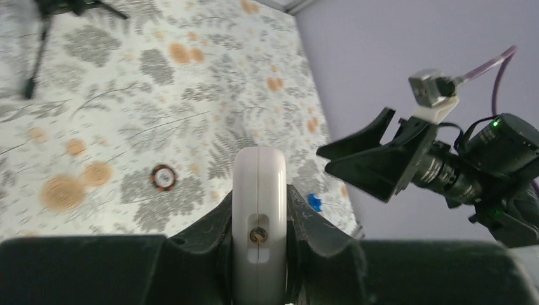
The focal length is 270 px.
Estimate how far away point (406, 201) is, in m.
0.812
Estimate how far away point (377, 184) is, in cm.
32.3
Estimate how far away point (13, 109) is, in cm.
28.2
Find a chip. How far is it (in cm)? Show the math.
Location: (163, 177)
Opposite edges: (154, 167), (172, 187)
Size in pixels = √((172 - 154)² + (187 - 167)²) = 27 px
Real size ≈ 3.9 cm
Depth = focal length × real size / size in pixels = 270 × 3.9 / 27 = 39.0 cm
